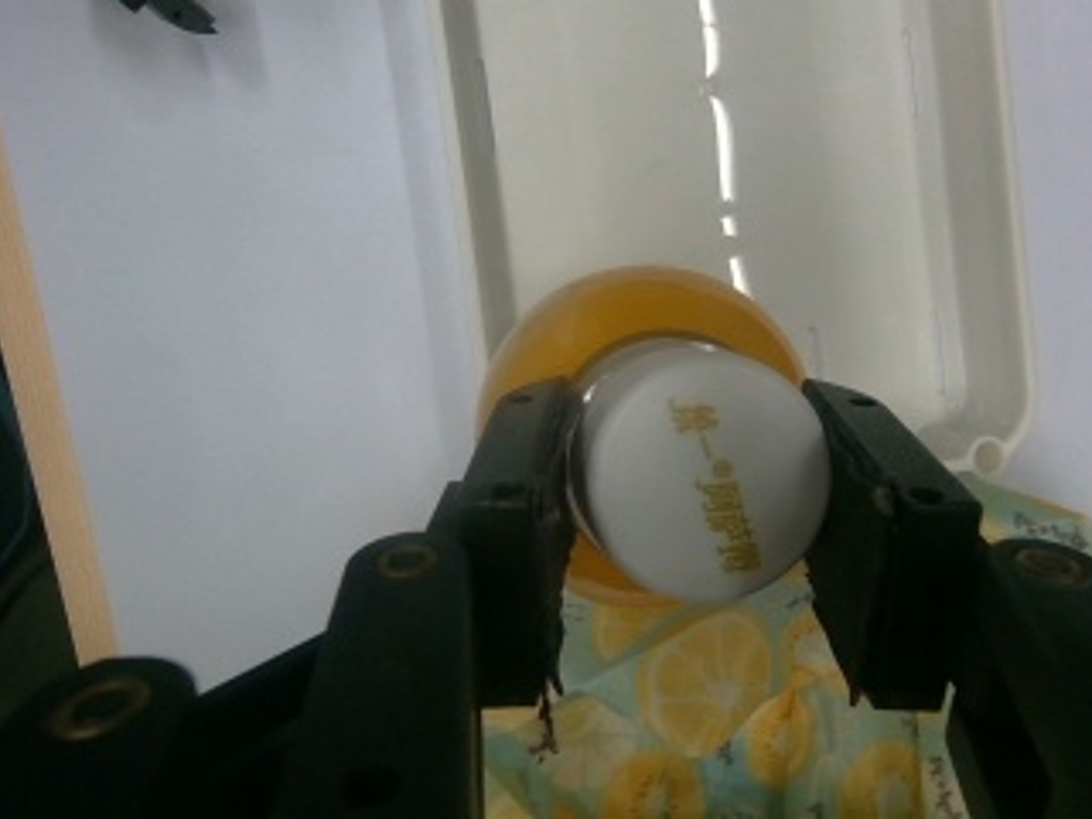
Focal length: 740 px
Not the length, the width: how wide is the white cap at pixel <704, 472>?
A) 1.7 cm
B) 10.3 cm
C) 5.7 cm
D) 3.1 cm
D)
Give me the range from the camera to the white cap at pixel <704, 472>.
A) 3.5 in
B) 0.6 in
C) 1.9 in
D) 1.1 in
A)
